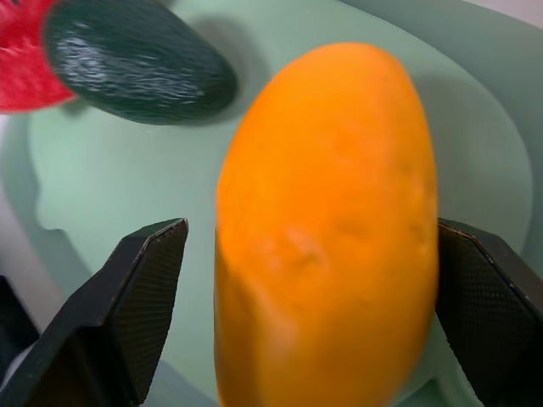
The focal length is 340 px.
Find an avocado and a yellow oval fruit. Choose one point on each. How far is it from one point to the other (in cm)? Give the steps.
Avocado: at (125, 54), depth: about 14.1 cm
Yellow oval fruit: at (327, 269), depth: about 6.4 cm
Gap across the image: about 10.4 cm
Depth gap = 14.1 - 6.4 = 7.7 cm
Straight-line distance = sqrt(gap across the image^2 + depth gap^2) = sqrt(10.4^2 + 7.7^2) = 12.9 cm
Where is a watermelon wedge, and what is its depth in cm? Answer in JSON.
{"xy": [30, 86], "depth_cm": 19.0}
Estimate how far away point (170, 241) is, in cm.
8.4
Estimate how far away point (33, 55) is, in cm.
18.4
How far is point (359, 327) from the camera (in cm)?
6.4
